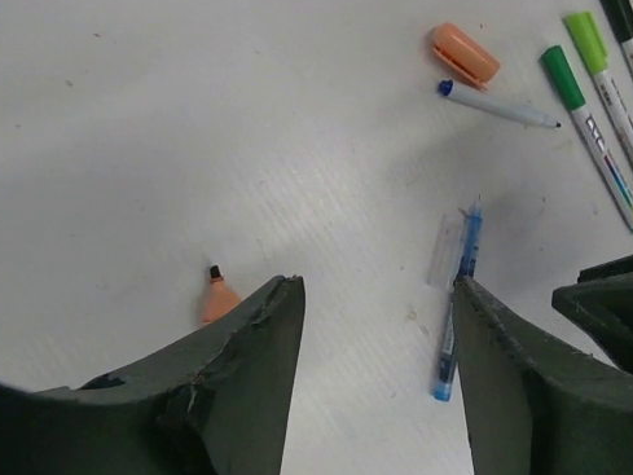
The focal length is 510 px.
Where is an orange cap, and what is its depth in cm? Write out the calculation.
Pixel: (474, 64)
Opposite edges: (433, 31), (491, 77)
Size in the image = sqrt((491 - 433)**2 + (77 - 31)**2) = 74 px
Real size ~ 4.2 cm
Distance from the camera = focal length * real size / size in the image = 510 * 4.2 / 74 = 28.9 cm
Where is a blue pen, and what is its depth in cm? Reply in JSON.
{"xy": [445, 372], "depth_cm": 29.9}
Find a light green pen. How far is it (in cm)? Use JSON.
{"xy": [580, 25], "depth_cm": 32.4}
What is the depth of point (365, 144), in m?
0.29
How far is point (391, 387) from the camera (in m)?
0.29
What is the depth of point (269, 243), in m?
0.27
